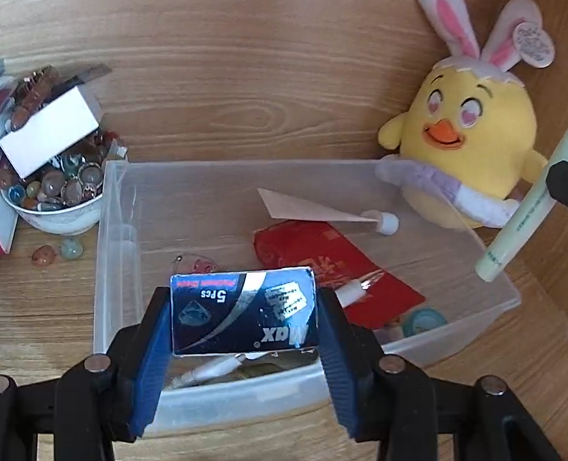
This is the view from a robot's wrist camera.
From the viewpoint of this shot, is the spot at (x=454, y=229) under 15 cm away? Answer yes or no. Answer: no
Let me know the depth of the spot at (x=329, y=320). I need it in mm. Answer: 101 mm
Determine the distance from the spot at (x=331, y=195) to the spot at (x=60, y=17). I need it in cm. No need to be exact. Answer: 27 cm
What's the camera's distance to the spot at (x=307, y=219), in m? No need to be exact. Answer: 0.27 m
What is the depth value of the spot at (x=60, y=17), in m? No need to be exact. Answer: 0.20 m
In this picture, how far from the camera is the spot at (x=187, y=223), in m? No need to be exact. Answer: 0.27 m
